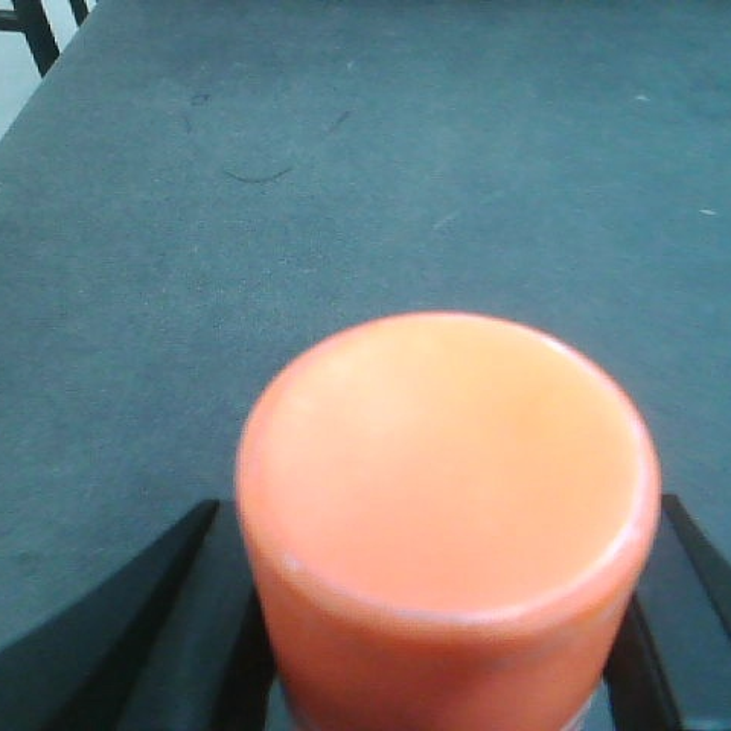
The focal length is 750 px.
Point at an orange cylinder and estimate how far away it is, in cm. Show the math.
Pixel: (448, 475)
Edge pixels: (241, 521), (655, 521)
Apparent size = 655 - 241 = 414 px
Real size ≈ 4.1 cm
Depth = focal length · real size / apparent size = 750 · 4.1 / 414 = 7.4 cm
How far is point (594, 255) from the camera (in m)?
0.410
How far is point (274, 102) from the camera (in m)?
0.507
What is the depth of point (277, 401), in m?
0.086
